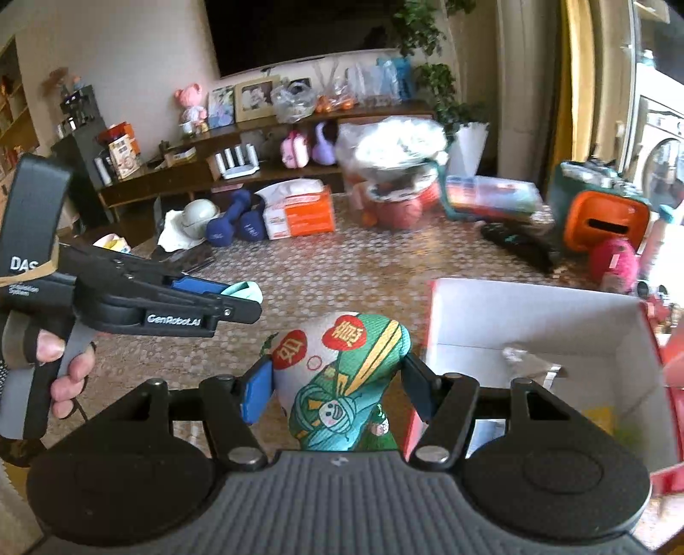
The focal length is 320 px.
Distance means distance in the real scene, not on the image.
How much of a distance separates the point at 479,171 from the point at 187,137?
1942mm

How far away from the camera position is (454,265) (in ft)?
1.687

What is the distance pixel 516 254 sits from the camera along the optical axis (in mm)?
508

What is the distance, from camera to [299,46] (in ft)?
4.946

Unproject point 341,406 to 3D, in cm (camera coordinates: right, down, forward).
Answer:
(0.1, 4.7, 11.9)

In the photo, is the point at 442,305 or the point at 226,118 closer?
the point at 442,305

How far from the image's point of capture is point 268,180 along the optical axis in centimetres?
185.6

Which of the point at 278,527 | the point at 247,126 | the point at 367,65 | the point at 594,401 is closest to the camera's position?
the point at 278,527

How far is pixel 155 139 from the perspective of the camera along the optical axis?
6.698ft

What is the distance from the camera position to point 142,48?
1531 millimetres

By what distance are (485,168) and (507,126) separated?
342 mm

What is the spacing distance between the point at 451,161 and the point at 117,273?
6.035ft

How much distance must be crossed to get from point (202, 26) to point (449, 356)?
235.0 centimetres

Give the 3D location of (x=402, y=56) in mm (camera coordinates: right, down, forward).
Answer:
(351, -1269, 1416)

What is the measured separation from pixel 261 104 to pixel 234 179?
536mm

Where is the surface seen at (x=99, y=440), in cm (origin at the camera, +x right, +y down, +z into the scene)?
(-5.3, 3.4, 4.9)

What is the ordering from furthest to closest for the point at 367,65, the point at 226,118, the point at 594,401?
the point at 226,118, the point at 367,65, the point at 594,401

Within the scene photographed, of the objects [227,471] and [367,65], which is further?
[367,65]

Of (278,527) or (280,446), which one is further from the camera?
(280,446)

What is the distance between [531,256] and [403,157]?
28.1cm

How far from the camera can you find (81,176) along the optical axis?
6.355ft

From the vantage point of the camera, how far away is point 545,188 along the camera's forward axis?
1.349 m

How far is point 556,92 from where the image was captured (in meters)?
1.015
